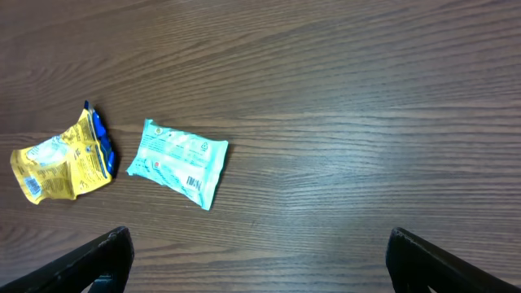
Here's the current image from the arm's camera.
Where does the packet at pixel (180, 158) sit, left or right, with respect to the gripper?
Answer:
Left.
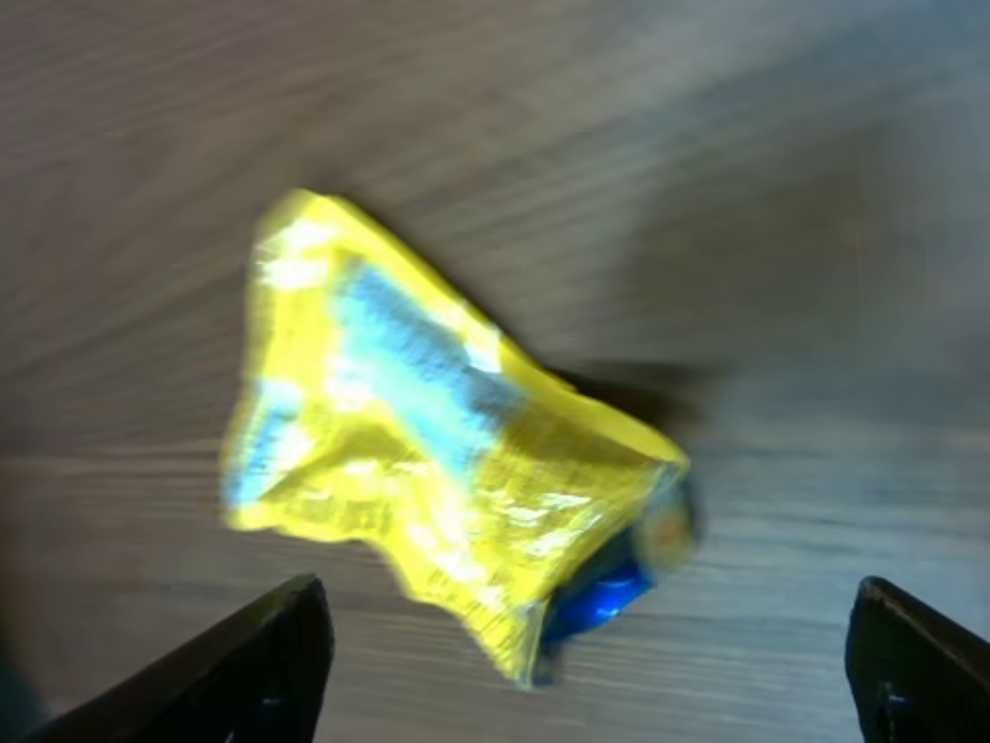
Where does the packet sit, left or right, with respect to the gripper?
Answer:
Left.
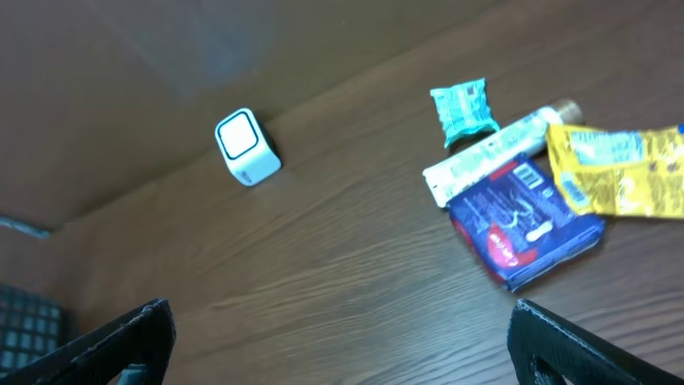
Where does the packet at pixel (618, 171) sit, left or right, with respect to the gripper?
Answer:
Right.
